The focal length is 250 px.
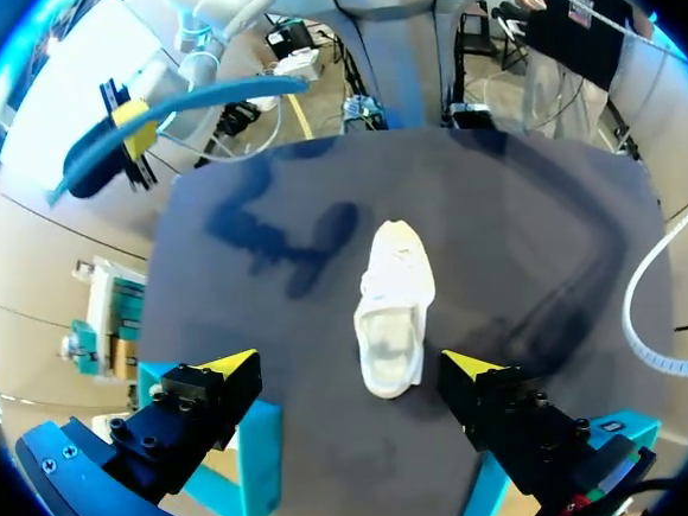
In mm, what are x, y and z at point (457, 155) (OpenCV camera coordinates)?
(243, -221, 470)

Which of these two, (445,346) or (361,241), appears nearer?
(445,346)

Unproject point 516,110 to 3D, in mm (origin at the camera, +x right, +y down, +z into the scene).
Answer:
(1206, -1045, 1227)

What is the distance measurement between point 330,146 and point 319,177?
9.5 centimetres

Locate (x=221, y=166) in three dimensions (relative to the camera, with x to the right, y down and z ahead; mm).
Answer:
(-402, -298, 711)

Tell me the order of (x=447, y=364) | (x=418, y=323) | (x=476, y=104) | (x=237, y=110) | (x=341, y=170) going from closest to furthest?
(x=447, y=364)
(x=418, y=323)
(x=341, y=170)
(x=476, y=104)
(x=237, y=110)

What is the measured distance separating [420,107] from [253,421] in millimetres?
1002

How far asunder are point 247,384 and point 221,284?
55.3cm

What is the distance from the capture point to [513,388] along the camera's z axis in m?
0.058

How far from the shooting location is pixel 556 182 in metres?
0.380

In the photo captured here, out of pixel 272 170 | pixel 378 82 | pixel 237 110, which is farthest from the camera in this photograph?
pixel 237 110

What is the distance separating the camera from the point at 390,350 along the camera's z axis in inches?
12.69

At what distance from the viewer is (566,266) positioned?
33.7cm

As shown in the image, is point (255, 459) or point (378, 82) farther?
point (378, 82)

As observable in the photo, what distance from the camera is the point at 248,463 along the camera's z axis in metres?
0.307

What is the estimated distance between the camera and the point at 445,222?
44.2 centimetres

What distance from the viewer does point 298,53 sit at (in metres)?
1.793

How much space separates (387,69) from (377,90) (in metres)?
0.129

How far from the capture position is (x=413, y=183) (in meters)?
0.484

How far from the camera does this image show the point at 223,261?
0.590 m

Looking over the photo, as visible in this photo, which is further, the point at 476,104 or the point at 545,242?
the point at 476,104

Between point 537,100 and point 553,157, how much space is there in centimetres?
64.3

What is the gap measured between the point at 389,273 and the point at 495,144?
404 millimetres
